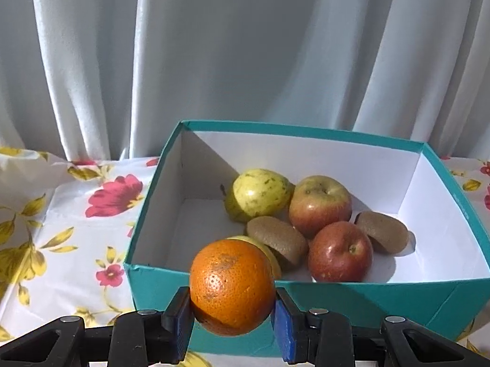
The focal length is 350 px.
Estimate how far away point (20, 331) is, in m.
0.28
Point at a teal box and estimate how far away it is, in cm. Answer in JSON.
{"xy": [447, 290], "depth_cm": 21.0}
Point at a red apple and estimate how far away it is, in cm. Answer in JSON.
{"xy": [319, 203], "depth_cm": 34.9}
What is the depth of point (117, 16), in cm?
36.2
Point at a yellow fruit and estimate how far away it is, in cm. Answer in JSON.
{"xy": [259, 192], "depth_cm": 35.9}
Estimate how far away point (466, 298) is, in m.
0.22
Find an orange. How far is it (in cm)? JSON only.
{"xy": [233, 292], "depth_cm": 12.0}
